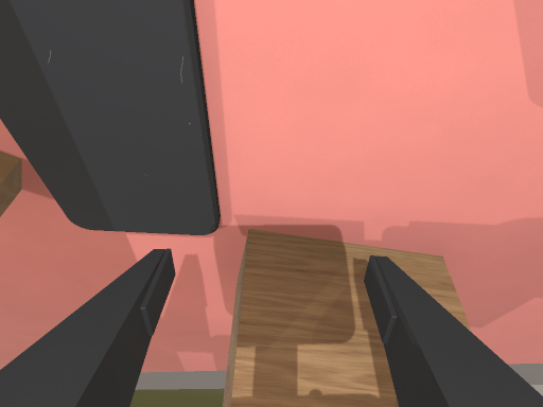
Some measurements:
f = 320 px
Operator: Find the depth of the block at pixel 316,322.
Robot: 5.9 in
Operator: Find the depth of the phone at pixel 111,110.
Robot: 4.5 in
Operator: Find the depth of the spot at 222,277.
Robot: 8.6 in
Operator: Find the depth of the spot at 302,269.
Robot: 6.6 in
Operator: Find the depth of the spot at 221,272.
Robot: 8.4 in
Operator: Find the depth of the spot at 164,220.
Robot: 6.4 in
